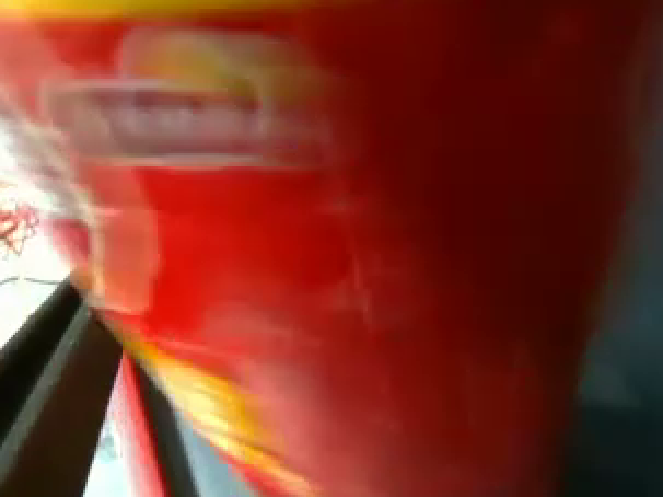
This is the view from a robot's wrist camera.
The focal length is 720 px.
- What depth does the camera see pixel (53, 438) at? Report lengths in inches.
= 3.5
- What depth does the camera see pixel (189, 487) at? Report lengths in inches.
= 8.2
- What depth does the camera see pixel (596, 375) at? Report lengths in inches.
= 8.4
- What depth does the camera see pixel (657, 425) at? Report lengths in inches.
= 7.9
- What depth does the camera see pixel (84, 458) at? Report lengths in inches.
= 3.9
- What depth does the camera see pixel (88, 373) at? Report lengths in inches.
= 4.0
